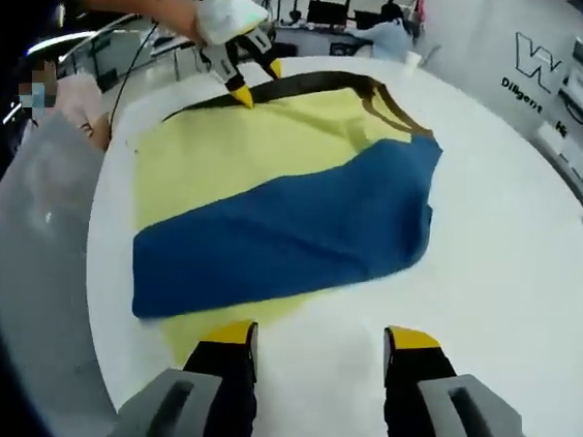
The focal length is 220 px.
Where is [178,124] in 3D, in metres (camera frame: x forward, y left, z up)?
(0.283, 0.178, 0.144)

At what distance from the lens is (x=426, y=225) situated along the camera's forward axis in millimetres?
155

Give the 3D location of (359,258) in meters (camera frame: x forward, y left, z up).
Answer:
(0.156, -0.050, -0.030)

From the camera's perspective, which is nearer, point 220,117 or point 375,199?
point 375,199

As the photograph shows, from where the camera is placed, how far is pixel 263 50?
0.27 meters

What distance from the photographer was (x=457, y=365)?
0.10 meters

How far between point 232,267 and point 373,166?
15.4 cm

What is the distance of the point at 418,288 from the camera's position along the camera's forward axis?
0.14 meters

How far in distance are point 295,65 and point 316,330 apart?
24.96 inches

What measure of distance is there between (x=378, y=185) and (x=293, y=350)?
0.498 feet

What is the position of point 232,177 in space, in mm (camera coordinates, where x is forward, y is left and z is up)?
(219, 62, 43)

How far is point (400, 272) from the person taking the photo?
15.5cm

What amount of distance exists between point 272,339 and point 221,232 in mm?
90

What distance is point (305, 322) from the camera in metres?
0.14

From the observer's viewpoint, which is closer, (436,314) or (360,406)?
(360,406)

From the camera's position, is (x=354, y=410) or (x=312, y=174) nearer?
(x=354, y=410)

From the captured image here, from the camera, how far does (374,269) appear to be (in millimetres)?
152

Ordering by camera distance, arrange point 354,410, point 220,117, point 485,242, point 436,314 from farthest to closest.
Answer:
point 220,117, point 485,242, point 436,314, point 354,410

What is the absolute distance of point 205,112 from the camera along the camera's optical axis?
0.30 m

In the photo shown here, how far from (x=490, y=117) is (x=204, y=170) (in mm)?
869

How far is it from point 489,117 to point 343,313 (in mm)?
824

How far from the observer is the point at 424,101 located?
0.40 m

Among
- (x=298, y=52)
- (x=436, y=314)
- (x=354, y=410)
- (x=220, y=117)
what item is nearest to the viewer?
(x=354, y=410)
